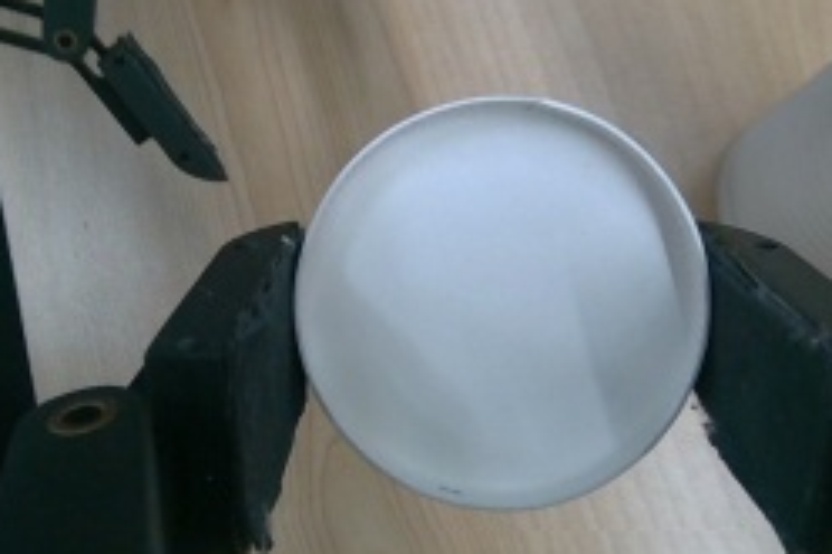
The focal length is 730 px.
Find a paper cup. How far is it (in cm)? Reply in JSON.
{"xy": [504, 280], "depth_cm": 9.2}
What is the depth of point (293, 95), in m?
0.27
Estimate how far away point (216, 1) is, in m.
0.28
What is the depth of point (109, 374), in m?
0.25
